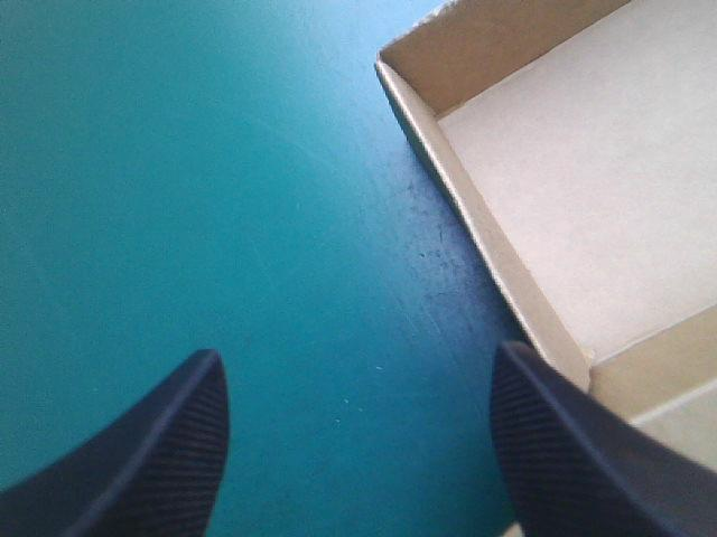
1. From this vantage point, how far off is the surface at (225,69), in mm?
Somewhere near 387 mm.
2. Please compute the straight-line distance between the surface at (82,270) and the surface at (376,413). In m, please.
Best guess: 0.232 m.
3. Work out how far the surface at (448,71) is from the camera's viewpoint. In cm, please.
About 28.9 cm from the camera.
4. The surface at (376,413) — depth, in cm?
The camera is 33.3 cm from the surface at (376,413).
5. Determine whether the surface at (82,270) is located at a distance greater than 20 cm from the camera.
Yes
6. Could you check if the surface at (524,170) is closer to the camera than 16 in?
Yes
